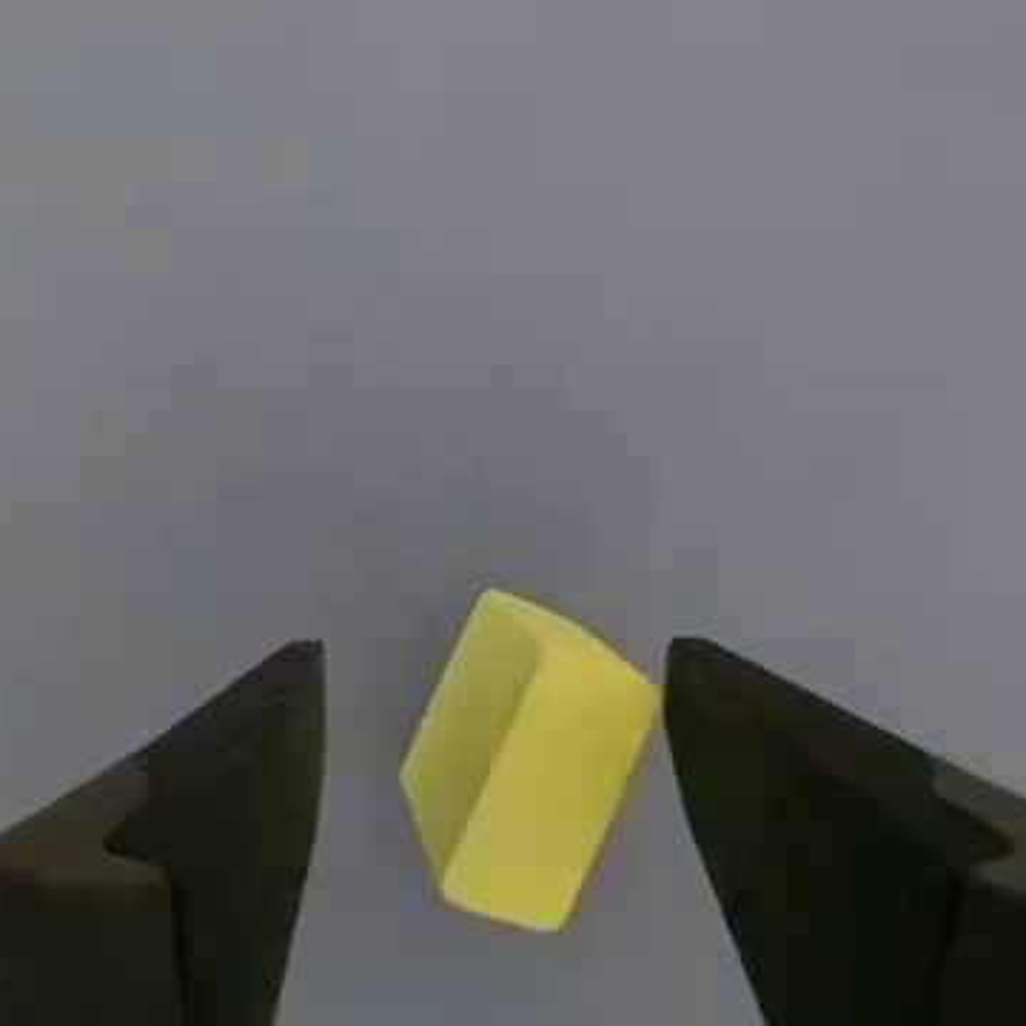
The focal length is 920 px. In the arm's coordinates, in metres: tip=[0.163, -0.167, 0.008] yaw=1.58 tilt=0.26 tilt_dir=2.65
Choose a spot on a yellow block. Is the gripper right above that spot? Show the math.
Yellow block: pixel (525, 753)
Going straight down, the gripper lands at: (491, 674)
Gap right in the picture ≈ 0.001 m
Gap up in the picture ≈ -0.004 m
Picture right, in the arm's axes = (cos(yaw), sin(yaw)) = (cos(1.58), sin(1.58)) = (-0.009, 1.000)
Picture up, in the arm's axes = (-sin(yaw), cos(yaw)) = (-1.000, -0.009)
Move = gap right × picture right + gap up × picture up = 0.001 × (-0.009, 1.000) + (-0.004) × (-1.000, -0.009) = (0.004, 0.001) m
Target = tip + move = (0.163, -0.167) + (0.004, 0.001) = (0.167, -0.166) m
Distance to move = √(0.004² + 0.001²) = 0.004 m
Lined up (within 0.02 m)? 0.004 < 0.02, so yes
